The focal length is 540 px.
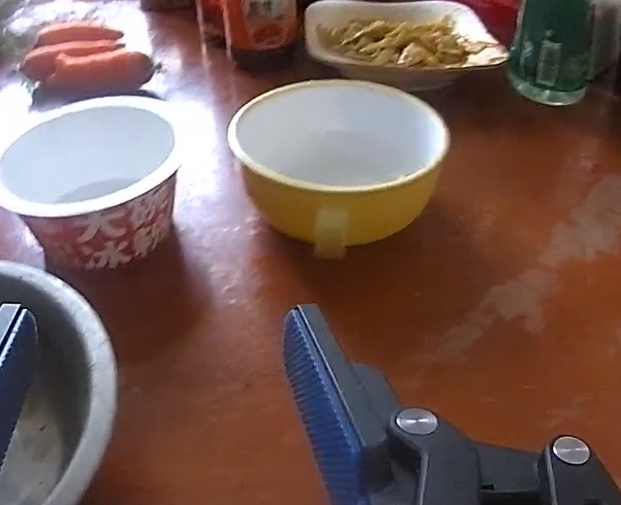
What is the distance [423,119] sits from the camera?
0.289 meters

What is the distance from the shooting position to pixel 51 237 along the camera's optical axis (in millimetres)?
233

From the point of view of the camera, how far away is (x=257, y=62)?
1.413 feet

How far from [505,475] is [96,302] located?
212 mm

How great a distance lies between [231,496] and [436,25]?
0.421 meters

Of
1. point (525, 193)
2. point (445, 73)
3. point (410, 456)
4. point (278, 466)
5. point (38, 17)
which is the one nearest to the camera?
point (410, 456)

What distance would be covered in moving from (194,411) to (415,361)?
9.3 cm

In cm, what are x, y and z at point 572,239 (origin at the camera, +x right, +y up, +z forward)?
(14.9, 0.2, 28.2)

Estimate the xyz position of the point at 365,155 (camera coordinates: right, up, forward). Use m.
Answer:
(0.033, 0.055, 0.315)

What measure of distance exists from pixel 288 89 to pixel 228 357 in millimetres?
162

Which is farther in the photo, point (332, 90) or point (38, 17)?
point (38, 17)

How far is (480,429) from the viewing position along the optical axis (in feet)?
0.662

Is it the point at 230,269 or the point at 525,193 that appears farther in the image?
the point at 525,193

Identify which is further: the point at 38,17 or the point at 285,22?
the point at 38,17

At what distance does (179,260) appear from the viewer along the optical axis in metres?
0.269

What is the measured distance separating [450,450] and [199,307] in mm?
181

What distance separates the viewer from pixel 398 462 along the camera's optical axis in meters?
0.083

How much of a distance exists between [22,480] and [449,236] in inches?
9.08

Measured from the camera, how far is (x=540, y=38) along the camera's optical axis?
0.366 meters

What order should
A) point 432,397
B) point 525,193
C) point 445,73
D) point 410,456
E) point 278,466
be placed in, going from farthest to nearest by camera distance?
point 445,73
point 525,193
point 432,397
point 278,466
point 410,456

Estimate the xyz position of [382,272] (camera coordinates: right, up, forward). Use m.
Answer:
(0.035, -0.010, 0.265)

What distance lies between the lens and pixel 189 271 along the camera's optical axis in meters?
0.263

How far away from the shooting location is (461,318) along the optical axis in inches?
9.59
